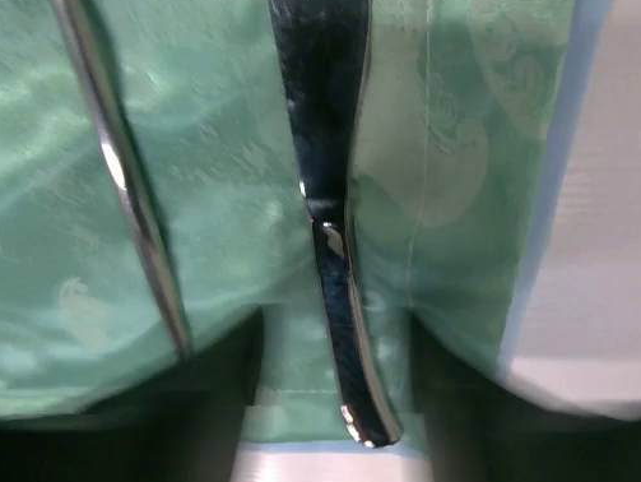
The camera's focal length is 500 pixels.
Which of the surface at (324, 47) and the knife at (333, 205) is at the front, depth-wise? surface at (324, 47)
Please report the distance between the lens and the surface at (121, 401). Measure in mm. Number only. 81
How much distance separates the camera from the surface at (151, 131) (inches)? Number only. 5.1
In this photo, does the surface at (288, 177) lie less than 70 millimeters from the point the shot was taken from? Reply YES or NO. NO
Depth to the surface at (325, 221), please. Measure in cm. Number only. 13.4
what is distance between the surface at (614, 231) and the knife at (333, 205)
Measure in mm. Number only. 77
